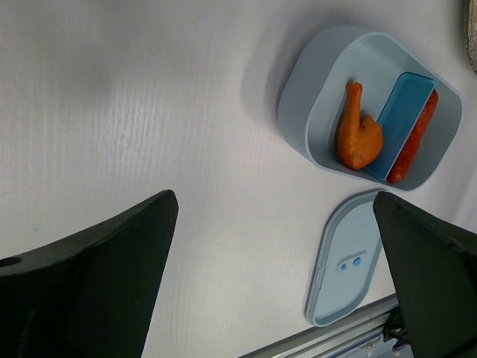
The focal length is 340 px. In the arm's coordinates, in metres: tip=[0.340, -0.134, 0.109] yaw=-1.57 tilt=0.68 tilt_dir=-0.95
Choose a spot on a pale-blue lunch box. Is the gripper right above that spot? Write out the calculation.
Pale-blue lunch box: pixel (302, 98)
Where the gripper would land: (195, 123)
Error right in the image ≈ 0.063 m
Error up in the image ≈ 0.014 m
Image right, in the arm's axes = (cos(yaw), sin(yaw)) = (cos(-1.57), sin(-1.57)) = (0.001, -1.000)
Image up, in the arm's axes = (-sin(yaw), cos(yaw)) = (1.000, 0.001)
Move = error right · image right + error up · image up = 0.063 · (0.001, -1.000) + 0.014 · (1.000, 0.001) = (0.014, -0.063) m
Goal = tip + move = (0.340, -0.134) + (0.014, -0.063) = (0.354, -0.197) m
Distance to move = √(0.014² + (-0.063)²) = 0.065 m
Lined up (within 0.02 m)? 0.065 ≥ 0.02, so no
